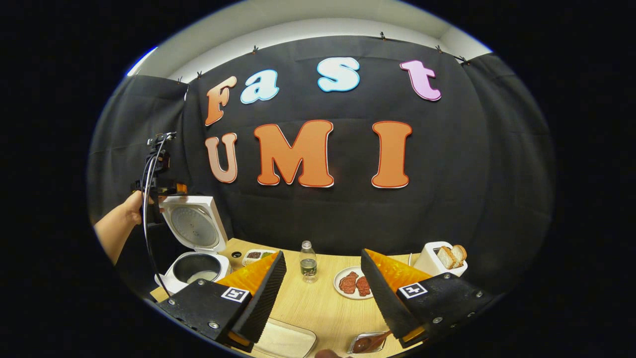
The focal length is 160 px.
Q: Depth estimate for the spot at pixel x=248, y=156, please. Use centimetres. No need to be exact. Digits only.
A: 74
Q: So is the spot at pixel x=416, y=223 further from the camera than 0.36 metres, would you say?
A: yes
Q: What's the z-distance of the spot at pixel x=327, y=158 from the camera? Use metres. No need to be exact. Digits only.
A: 0.67
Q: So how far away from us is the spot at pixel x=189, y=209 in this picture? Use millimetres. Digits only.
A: 373
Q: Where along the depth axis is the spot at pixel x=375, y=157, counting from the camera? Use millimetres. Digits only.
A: 630
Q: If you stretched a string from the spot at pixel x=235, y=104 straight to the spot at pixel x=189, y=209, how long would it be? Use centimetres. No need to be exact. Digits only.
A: 65
